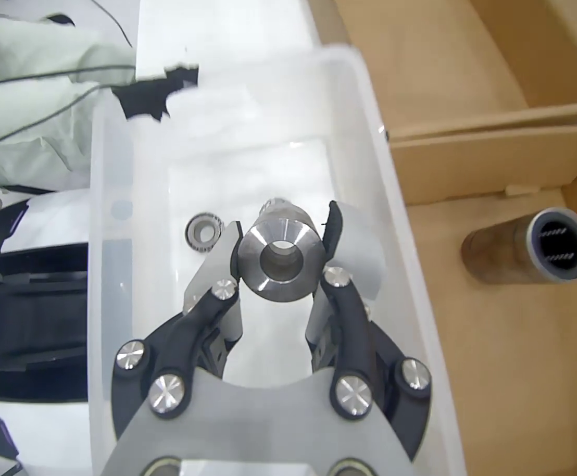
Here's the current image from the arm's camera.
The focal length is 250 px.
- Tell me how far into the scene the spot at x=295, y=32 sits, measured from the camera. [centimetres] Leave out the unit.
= 27.8
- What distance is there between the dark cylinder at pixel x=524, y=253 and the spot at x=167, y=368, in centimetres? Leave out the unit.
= 21.1
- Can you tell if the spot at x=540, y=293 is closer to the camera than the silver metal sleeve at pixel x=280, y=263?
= No.
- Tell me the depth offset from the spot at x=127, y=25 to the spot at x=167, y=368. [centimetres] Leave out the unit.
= -93.2
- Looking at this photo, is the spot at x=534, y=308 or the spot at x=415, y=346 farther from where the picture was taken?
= spot at x=534, y=308
